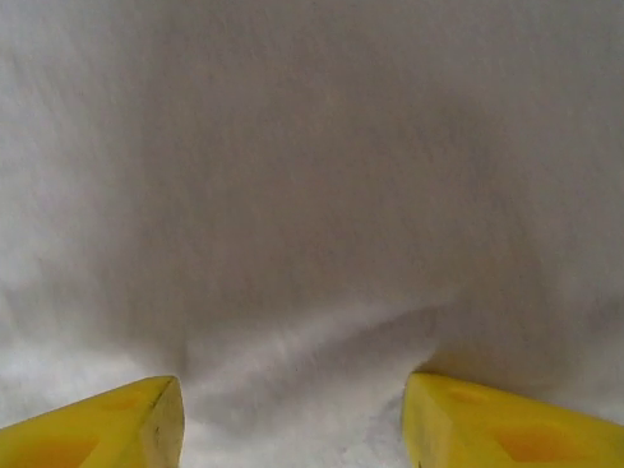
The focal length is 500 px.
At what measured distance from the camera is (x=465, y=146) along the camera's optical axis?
81 mm

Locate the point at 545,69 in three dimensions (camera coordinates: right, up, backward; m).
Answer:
(0.036, 0.025, -0.076)

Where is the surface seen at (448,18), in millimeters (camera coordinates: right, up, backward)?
(21, 34, -77)

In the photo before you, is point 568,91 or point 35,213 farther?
point 35,213

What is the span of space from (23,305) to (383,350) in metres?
0.078

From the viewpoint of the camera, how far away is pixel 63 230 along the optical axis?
100 millimetres

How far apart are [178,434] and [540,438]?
6.0cm

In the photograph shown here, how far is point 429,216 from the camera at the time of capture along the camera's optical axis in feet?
0.281

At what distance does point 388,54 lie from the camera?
0.080m

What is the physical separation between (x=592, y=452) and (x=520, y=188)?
39 millimetres

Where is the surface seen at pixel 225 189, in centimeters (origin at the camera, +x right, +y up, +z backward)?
(-1.6, 0.8, -9.1)

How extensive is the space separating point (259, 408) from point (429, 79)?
71 mm

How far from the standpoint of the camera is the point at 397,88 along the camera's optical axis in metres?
0.081

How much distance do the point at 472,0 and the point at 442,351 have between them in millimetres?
59

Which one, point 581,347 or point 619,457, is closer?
point 619,457

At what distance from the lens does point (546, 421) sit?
0.243 feet

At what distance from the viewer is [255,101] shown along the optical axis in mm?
86

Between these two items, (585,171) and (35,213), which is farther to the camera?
(35,213)

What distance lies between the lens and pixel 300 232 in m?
0.090

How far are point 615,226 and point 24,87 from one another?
0.356 ft

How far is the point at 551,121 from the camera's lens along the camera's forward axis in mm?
78
